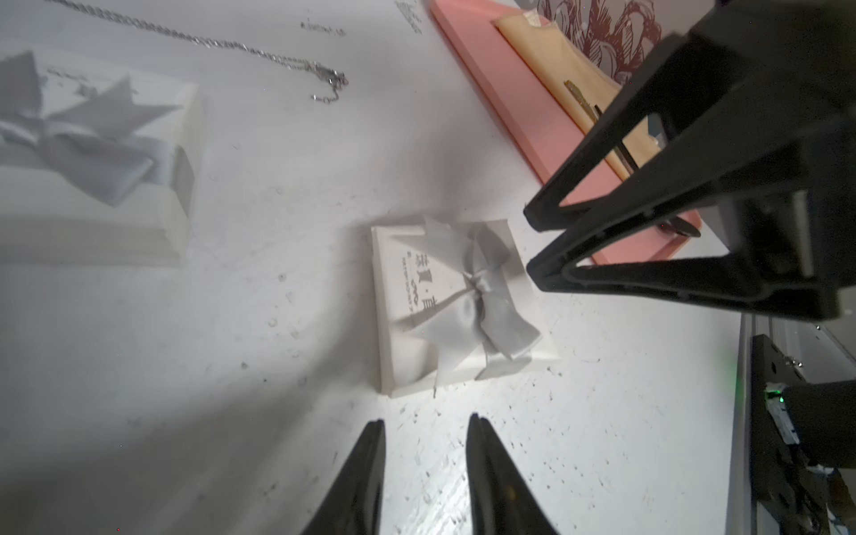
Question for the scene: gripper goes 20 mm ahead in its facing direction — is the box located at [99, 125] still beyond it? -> Yes
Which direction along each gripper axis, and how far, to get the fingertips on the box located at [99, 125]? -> Left 117 mm / up 80 mm / forward 54 mm
